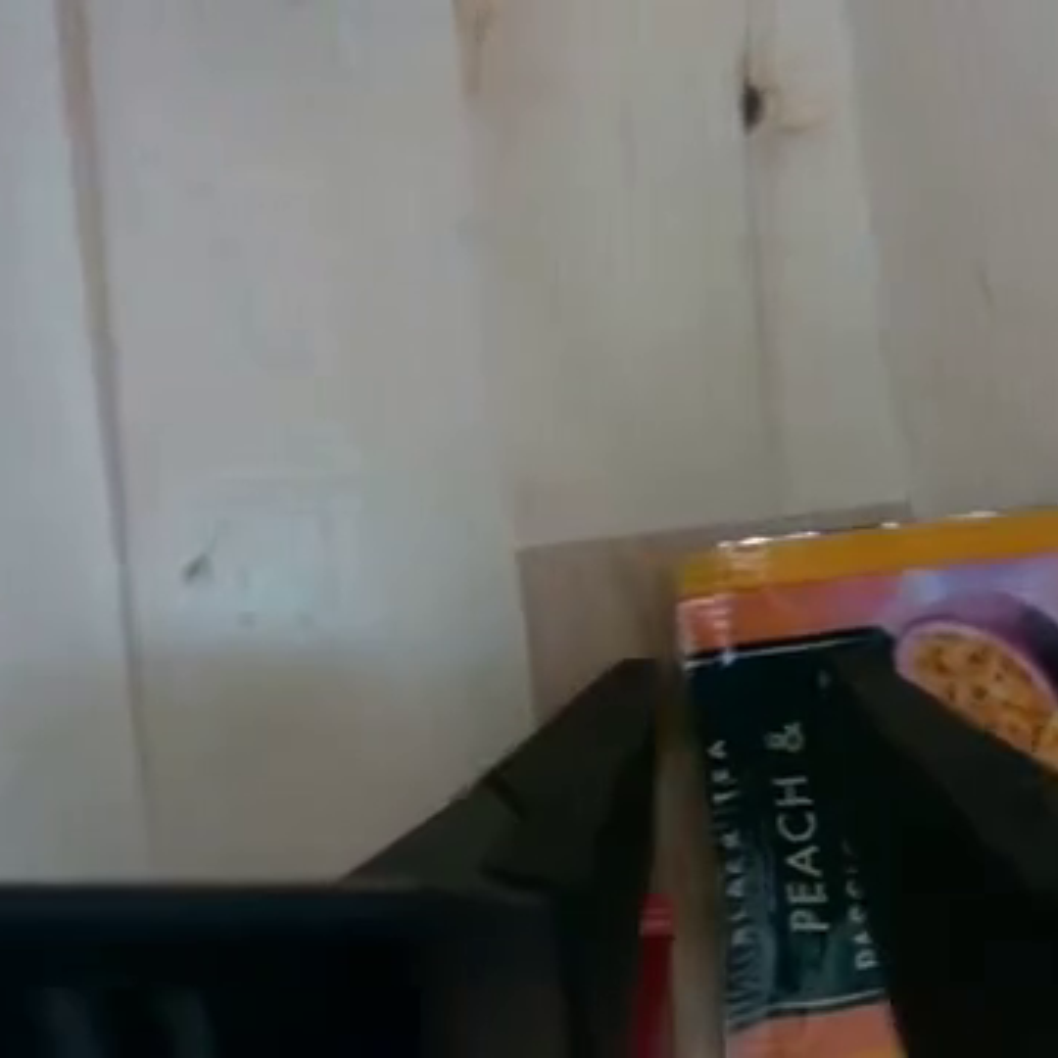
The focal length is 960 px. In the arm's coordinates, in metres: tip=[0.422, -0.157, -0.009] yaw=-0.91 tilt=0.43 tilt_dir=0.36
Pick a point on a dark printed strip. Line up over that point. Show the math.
Dark printed strip: pixel (750, 794)
Spot straight below the gripper: (749, 704)
Gap right in the picture ~ -0.004 m
Gap up in the picture ~ -0.007 m
Picture right, in the arm's axes = (cos(yaw), sin(yaw)) = (cos(-0.91), sin(-0.91)) = (0.614, -0.790)
Picture up, in the arm's axes = (-sin(yaw), cos(yaw)) = (0.790, 0.614)
Move = gap right * picture right + gap up * picture up = -0.004 * (0.614, -0.790) + (-0.007) * (0.790, 0.614) = (-0.008, -0.001) m
Target = tip + move = (0.422, -0.157) + (-0.008, -0.001) = (0.414, -0.158) m
Length of the move = sqrt((-0.008)**2 + (-0.001)**2) = 0.008 m
Lined up to begin with (within 0.02 m)? 0.008 < 0.02, so yes
